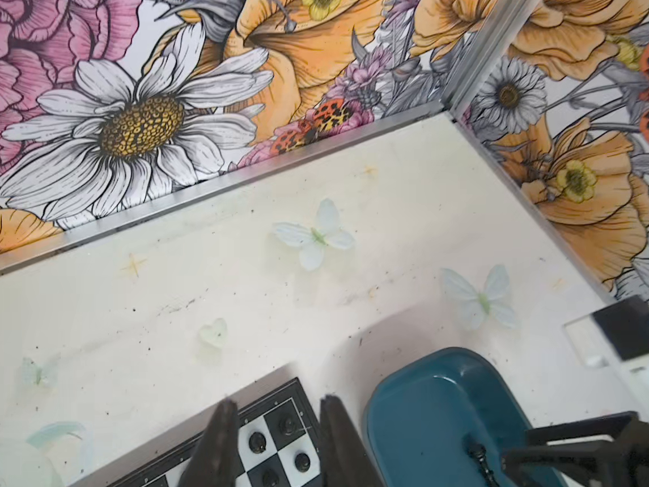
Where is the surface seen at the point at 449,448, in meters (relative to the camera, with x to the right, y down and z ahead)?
(0.136, 0.213, 0.473)

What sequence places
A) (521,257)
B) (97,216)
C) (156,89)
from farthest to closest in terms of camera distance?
(521,257)
(97,216)
(156,89)

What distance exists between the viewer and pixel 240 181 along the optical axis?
1.896ft

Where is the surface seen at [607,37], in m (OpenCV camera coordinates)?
(0.374, -0.260, 0.535)

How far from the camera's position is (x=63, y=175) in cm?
41.7

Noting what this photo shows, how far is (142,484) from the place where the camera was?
377 mm

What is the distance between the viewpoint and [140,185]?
0.503 m

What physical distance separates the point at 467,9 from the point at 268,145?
0.359m

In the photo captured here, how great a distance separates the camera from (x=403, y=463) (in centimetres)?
45.5

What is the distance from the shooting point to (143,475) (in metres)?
0.380

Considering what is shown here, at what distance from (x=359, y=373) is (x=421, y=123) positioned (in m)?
0.428

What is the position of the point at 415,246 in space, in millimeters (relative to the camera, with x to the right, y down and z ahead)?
(128, 1, 583)

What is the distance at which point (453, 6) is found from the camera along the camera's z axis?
0.553 metres

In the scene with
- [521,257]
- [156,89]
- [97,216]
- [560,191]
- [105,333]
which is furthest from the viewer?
[560,191]

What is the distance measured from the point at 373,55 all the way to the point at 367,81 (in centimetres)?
4.9

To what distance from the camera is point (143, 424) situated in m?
0.415

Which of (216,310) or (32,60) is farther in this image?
(216,310)

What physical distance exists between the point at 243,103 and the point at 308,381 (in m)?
0.336

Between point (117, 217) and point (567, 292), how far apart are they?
657mm

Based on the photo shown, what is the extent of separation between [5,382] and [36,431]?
6.5 cm

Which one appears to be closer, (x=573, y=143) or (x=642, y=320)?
(x=642, y=320)

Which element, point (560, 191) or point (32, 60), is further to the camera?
point (560, 191)

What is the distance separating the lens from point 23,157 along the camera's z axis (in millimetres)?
370
